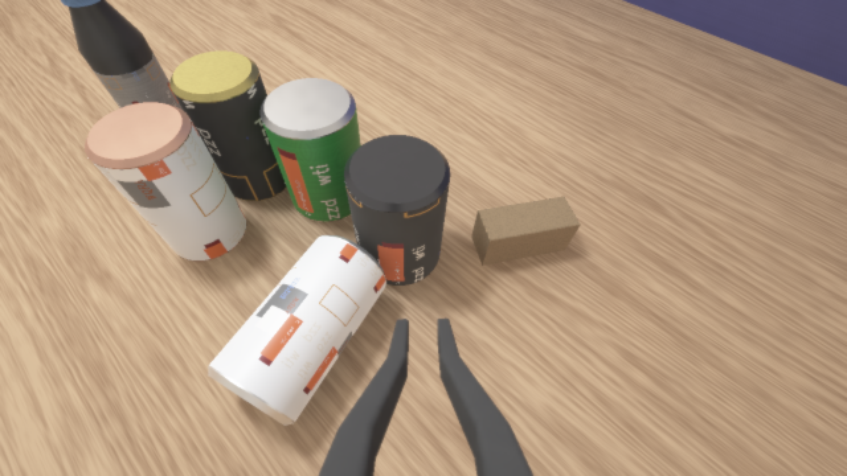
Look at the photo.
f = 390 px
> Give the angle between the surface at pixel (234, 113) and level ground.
90 degrees
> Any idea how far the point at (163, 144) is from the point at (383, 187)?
5.8 inches
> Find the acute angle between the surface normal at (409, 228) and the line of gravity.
90 degrees
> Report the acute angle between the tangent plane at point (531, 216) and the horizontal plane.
0 degrees
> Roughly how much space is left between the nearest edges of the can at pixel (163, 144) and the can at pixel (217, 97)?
0.4 inches
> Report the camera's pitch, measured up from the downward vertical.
35 degrees
